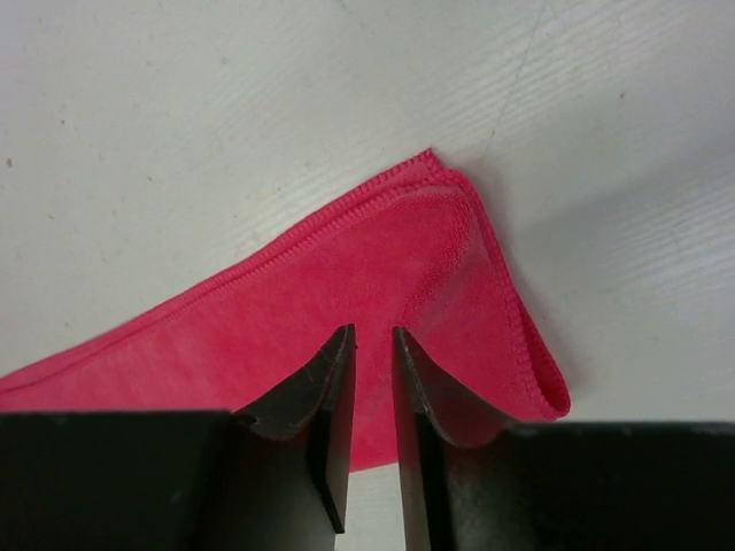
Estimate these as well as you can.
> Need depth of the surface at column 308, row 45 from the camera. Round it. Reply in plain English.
From the viewpoint of this photo, the surface at column 308, row 45 is 21 cm away.
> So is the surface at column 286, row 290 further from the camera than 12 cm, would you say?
Yes
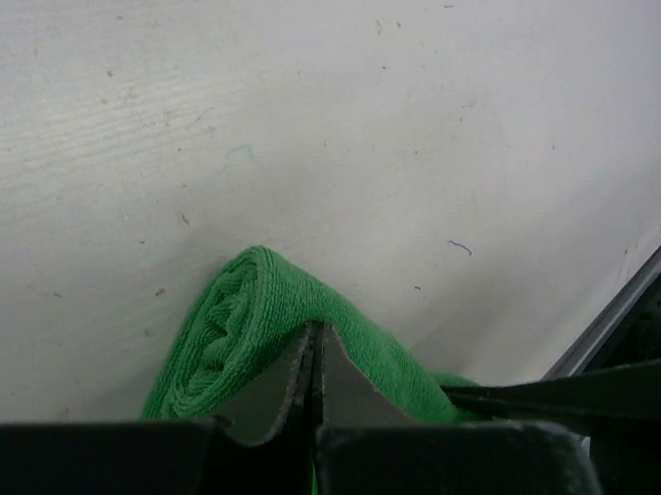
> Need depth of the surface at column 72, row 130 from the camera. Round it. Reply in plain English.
From the viewpoint of this photo, the surface at column 72, row 130 is 15 cm away.
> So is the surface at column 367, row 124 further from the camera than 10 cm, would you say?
Yes
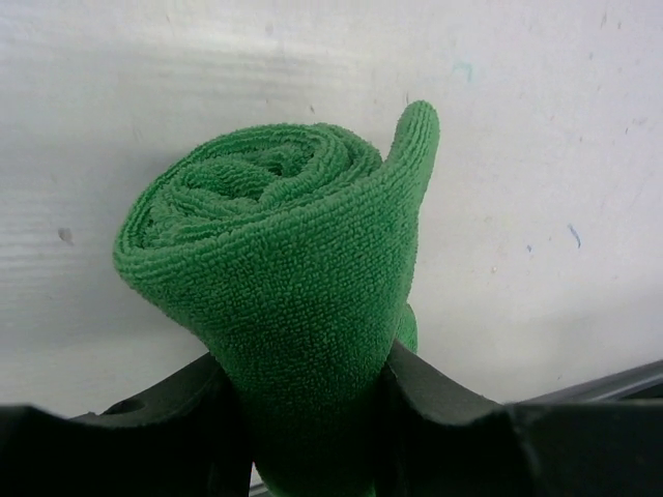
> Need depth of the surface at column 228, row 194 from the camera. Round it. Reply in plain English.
From the viewpoint of this photo, the surface at column 228, row 194 is 9 cm away.
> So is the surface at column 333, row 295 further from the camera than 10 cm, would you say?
No
